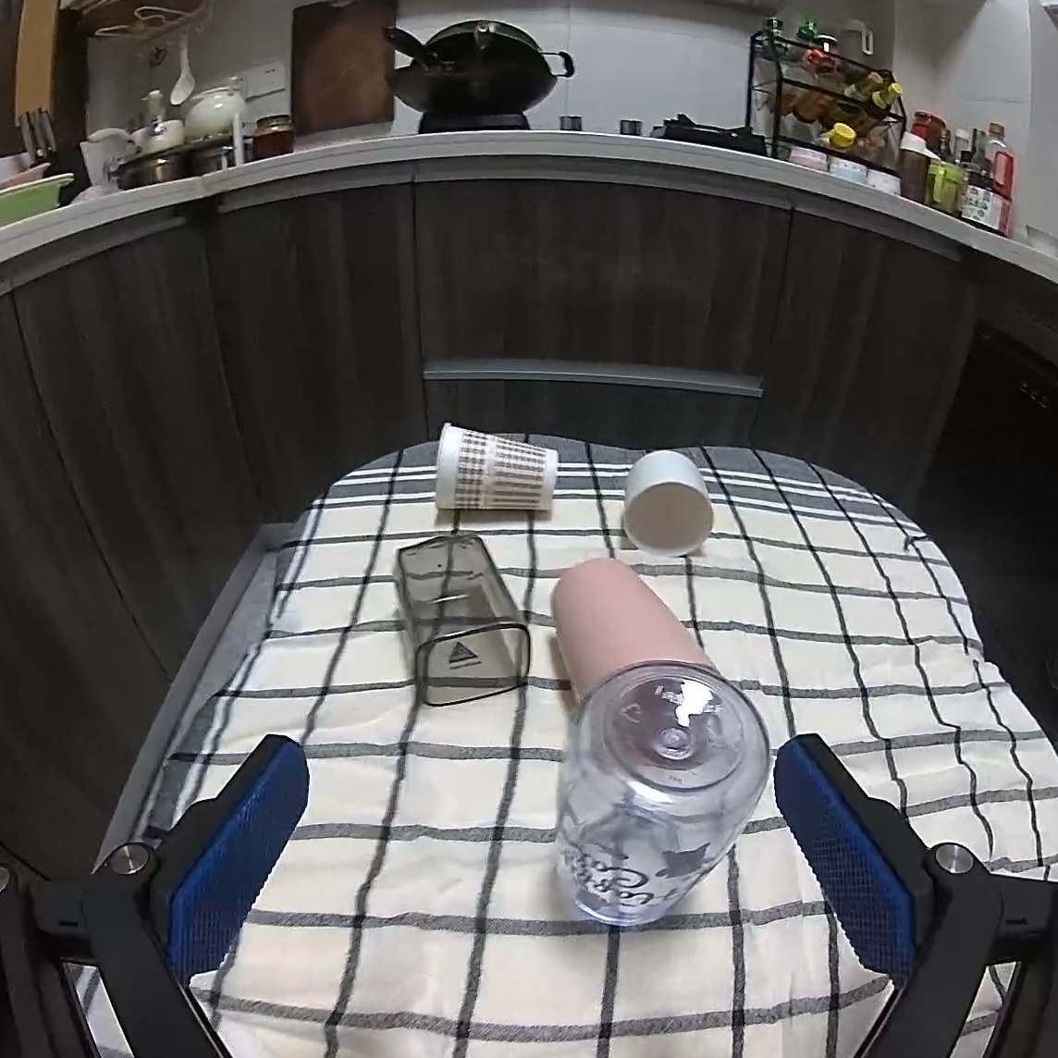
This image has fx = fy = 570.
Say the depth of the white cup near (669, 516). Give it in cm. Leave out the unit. 41.6
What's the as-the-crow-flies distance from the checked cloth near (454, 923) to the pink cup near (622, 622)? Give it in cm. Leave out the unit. 17.2
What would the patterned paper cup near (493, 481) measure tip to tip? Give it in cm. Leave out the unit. 9.6
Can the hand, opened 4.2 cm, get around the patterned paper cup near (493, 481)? no
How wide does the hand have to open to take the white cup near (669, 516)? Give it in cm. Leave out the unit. 6.6
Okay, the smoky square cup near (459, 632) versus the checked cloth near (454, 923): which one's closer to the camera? checked cloth
